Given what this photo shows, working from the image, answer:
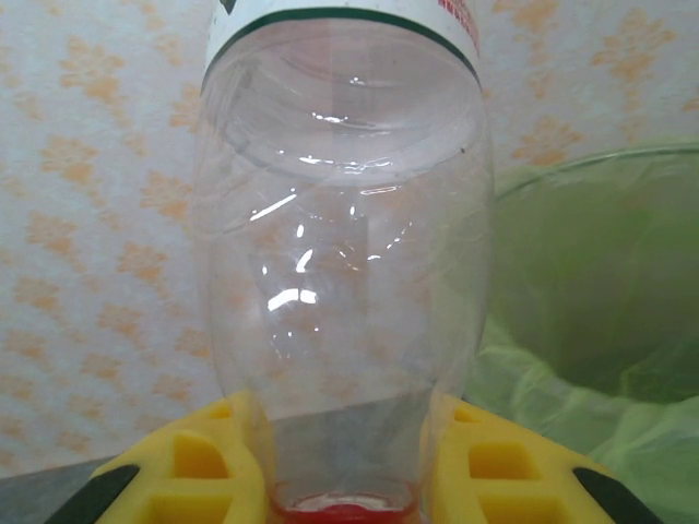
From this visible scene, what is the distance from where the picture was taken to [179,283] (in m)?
0.477

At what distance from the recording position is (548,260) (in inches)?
15.18

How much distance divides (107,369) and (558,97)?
604mm

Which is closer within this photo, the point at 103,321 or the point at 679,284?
the point at 679,284

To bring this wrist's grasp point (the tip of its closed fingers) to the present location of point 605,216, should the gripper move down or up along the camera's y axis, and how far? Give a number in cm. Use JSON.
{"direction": "up", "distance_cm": 7.1}

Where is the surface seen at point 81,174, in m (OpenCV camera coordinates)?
(-0.264, -0.082, 0.410)

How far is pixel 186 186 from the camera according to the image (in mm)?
415

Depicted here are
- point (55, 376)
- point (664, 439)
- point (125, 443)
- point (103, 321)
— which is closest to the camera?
point (664, 439)

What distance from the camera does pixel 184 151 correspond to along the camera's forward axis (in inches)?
15.56

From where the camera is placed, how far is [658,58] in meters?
0.340

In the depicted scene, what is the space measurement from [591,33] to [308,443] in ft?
1.267

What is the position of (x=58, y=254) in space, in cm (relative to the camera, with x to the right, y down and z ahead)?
(-32.3, -0.4, 46.2)

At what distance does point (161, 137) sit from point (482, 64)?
289 millimetres

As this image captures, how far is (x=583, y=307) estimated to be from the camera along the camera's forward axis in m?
0.407

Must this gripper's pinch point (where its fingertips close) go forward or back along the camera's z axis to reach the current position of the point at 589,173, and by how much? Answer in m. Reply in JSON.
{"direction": "forward", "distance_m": 0.258}

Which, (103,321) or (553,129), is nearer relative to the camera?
(553,129)

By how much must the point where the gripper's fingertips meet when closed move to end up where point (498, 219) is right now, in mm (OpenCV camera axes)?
(121, -67, 264)

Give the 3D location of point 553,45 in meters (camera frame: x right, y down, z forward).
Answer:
(0.159, -0.170, 0.338)

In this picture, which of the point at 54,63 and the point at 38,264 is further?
the point at 38,264

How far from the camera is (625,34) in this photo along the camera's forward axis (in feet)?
1.088

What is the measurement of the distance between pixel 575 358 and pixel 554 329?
0.165ft

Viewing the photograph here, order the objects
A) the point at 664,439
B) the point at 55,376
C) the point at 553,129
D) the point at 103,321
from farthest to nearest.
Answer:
the point at 55,376
the point at 103,321
the point at 553,129
the point at 664,439

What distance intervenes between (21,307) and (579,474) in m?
0.616

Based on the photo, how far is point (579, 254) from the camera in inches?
15.17

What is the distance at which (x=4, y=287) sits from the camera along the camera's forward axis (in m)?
0.488

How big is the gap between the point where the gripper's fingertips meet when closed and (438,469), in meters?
0.033

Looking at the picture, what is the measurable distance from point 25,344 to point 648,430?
2.132 feet
